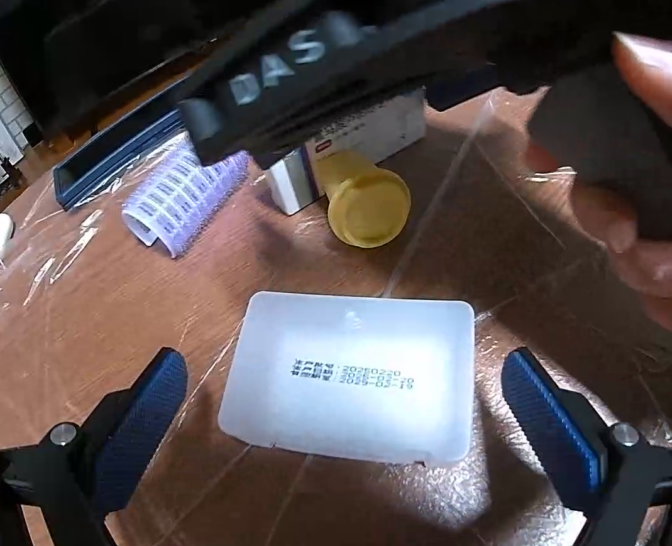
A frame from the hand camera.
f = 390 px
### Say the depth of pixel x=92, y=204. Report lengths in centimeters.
23.5 cm

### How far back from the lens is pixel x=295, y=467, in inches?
5.0 in

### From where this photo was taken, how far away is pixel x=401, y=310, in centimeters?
12.7 cm

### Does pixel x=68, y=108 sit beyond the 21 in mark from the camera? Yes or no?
Yes

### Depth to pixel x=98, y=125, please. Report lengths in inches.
39.5 in

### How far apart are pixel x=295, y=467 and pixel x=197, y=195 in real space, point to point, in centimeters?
13.7 cm

